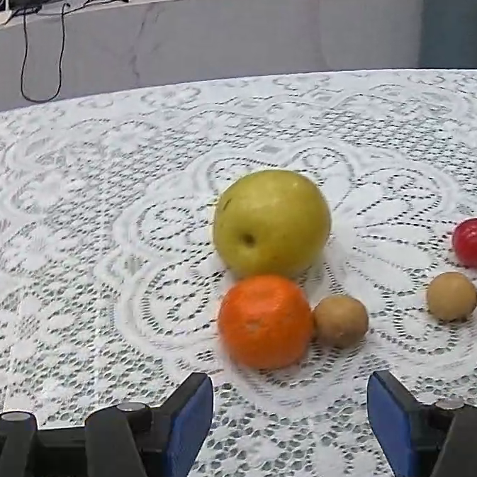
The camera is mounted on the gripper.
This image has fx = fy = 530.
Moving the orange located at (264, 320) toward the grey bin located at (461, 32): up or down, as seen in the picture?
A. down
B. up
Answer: B.
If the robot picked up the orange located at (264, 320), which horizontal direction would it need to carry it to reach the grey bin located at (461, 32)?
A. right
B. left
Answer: A.
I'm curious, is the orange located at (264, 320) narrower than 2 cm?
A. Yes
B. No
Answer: B.
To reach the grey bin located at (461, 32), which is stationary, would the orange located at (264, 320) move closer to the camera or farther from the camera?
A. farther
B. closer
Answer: A.
